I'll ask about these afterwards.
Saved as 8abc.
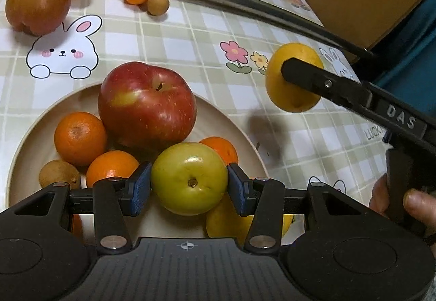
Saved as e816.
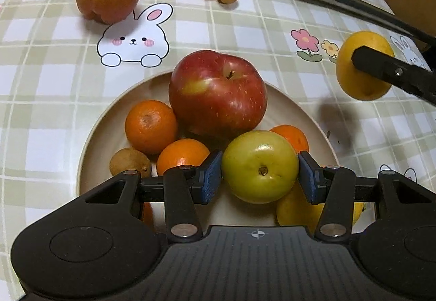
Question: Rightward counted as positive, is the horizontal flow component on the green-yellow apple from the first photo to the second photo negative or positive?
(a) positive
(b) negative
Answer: (a)

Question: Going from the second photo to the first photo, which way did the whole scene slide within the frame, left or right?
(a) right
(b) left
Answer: (b)

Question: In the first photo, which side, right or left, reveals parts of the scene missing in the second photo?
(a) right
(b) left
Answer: (a)

